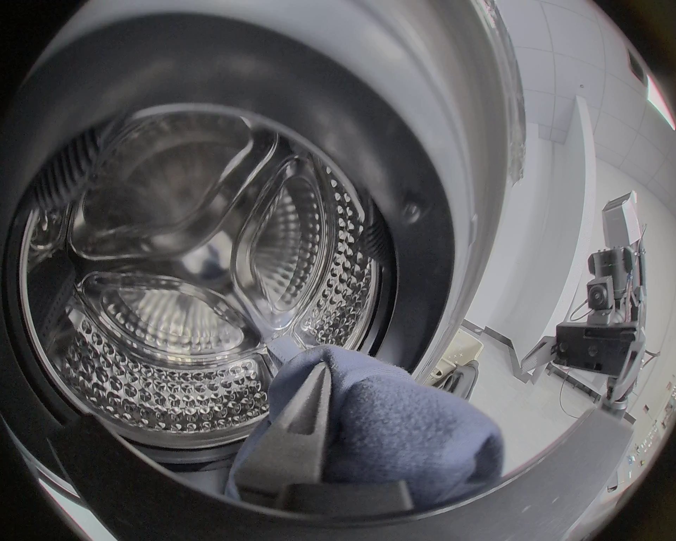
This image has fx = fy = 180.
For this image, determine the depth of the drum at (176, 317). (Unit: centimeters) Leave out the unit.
26
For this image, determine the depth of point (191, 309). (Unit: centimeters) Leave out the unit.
28
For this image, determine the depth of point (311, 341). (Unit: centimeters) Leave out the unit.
41
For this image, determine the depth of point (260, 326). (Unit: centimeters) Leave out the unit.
39
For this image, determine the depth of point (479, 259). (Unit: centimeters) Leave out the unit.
15
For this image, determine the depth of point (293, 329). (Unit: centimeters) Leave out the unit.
44
